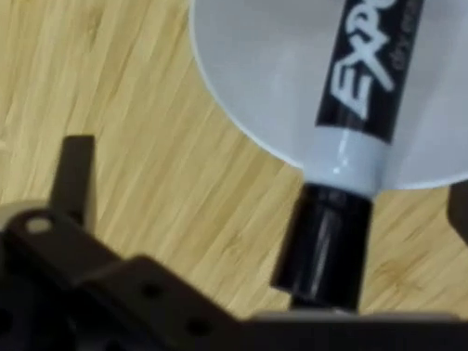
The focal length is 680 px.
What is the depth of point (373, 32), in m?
0.143
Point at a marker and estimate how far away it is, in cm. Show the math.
Location: (321, 257)
Endpoints: (325, 85), (400, 102)
Size in pixels = √((400 - 325)² + (102 - 85)²) = 77 px
True size ≈ 1.5 cm
Distance from the camera = focal length · true size / size in pixels = 680 · 1.5 / 77 = 13.2 cm
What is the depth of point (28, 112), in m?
0.313
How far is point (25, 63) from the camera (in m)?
0.296
